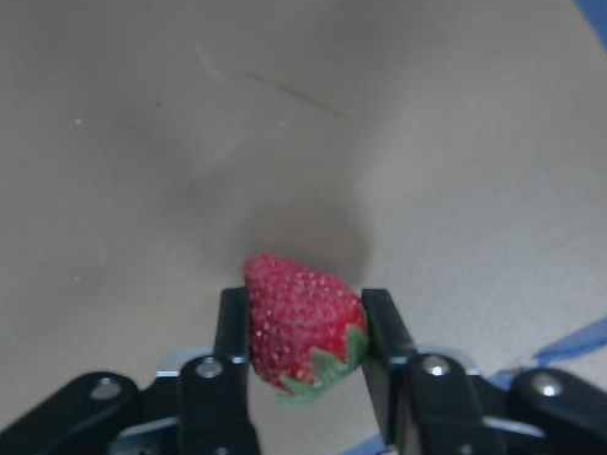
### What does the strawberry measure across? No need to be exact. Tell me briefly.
About 3 cm.

